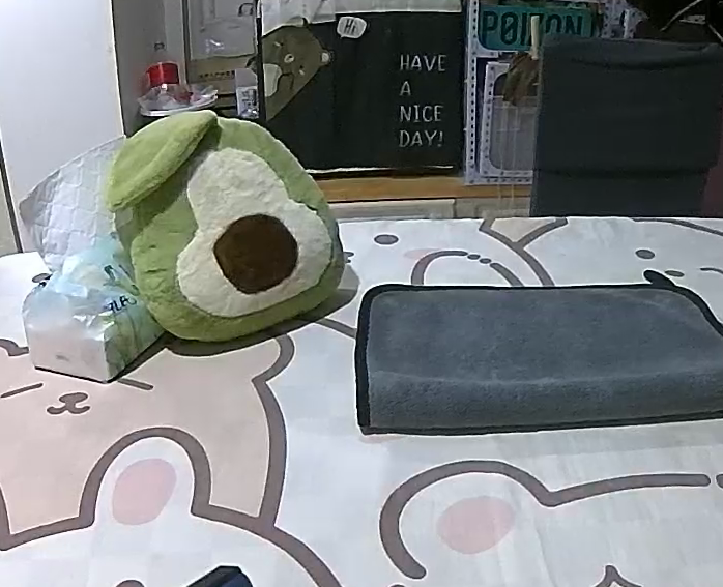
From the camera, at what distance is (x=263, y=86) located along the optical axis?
229.0 centimetres

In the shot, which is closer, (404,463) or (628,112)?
(404,463)

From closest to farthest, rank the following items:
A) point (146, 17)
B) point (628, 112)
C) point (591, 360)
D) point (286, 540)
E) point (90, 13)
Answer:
point (286, 540), point (591, 360), point (628, 112), point (90, 13), point (146, 17)

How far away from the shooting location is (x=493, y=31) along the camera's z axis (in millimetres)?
2120

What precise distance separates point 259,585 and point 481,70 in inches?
78.17

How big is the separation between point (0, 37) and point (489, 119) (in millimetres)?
1508

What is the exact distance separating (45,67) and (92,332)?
1.87m

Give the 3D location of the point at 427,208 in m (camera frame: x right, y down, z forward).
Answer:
(0.196, -0.259, 2.352)

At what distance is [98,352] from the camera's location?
0.57 meters

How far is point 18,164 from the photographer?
2272 mm

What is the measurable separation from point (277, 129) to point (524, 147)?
752mm

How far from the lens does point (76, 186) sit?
590mm

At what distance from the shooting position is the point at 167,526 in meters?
0.44

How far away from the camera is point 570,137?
137.5 centimetres

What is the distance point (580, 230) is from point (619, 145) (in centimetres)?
68.8

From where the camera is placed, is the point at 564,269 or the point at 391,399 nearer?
the point at 391,399

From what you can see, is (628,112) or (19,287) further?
(628,112)

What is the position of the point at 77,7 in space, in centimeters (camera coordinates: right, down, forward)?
(-85.1, -83.9, 205.1)

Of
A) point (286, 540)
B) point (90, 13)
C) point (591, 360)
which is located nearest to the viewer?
point (286, 540)

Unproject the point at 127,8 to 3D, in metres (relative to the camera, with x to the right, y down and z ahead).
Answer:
(-0.732, -0.868, 2.177)

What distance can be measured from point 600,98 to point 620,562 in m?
1.12

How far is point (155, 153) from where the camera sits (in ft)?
1.93

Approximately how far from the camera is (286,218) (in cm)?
62.4
